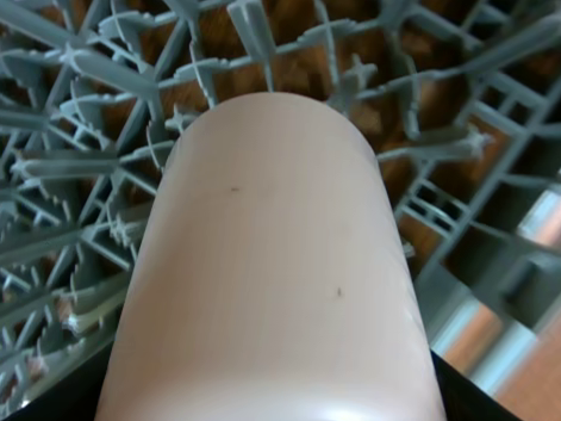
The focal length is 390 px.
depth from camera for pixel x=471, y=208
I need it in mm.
224

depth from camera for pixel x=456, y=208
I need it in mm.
230

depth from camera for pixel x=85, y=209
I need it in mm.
246

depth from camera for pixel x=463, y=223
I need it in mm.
226

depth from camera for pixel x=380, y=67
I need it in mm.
223

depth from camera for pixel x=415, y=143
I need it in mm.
224

